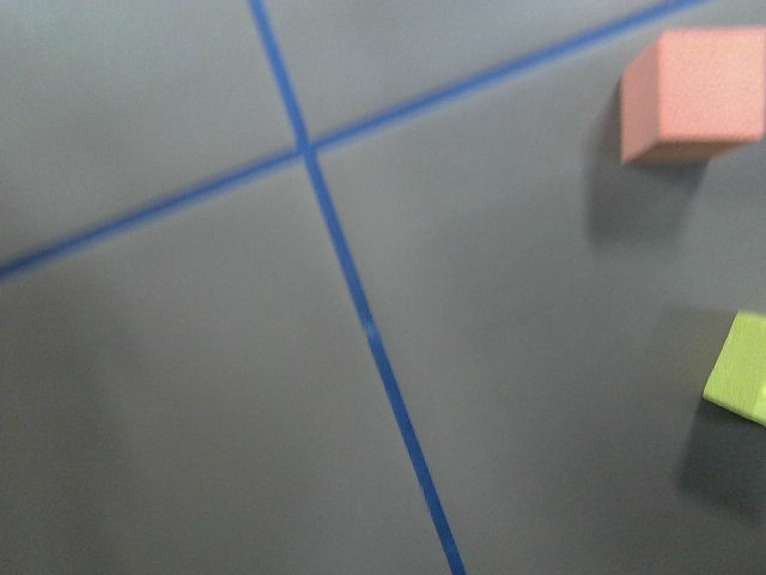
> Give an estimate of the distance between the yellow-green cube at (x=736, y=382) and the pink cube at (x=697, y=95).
approx. 0.180 m
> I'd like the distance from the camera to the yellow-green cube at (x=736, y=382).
approx. 0.353 m
